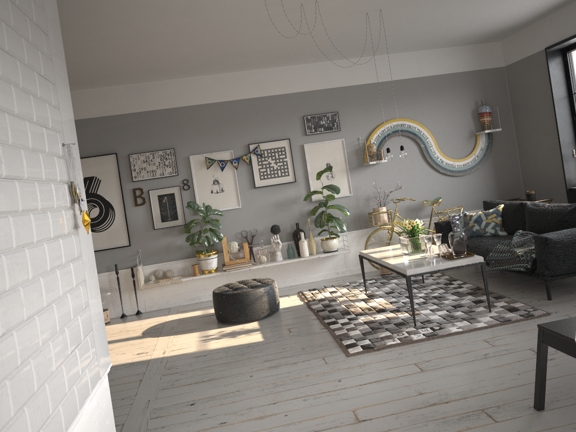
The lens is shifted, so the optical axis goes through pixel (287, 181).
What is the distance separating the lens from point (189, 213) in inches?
262

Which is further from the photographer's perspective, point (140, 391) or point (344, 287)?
point (344, 287)

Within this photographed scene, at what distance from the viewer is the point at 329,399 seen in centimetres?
316

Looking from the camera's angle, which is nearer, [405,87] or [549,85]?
[549,85]

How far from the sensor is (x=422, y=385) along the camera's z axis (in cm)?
316

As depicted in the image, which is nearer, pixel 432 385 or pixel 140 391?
pixel 432 385

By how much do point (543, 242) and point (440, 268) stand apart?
1.00 meters

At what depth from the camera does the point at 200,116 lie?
22.0ft

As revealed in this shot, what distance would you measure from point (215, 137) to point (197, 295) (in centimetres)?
213

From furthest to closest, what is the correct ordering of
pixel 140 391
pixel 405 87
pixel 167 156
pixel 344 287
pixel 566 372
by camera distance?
pixel 405 87, pixel 167 156, pixel 344 287, pixel 140 391, pixel 566 372

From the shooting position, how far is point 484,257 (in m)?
5.38

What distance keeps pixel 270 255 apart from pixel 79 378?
4627 mm

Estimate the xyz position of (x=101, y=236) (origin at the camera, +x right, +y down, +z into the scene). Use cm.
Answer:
(-243, 71, 648)

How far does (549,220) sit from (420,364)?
2510 millimetres

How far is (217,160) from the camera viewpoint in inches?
263

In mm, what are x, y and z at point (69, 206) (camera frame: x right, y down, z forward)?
(-1025, 116, 2333)

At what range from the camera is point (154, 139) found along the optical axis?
6622 millimetres

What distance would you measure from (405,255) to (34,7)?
153 inches

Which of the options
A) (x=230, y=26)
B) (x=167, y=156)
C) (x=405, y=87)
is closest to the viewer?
(x=230, y=26)

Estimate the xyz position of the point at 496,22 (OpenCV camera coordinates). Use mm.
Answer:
(2618, -2000, 6251)

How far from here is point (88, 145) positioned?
650cm

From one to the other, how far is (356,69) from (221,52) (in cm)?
217

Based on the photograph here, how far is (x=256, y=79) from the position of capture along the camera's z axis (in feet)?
22.4
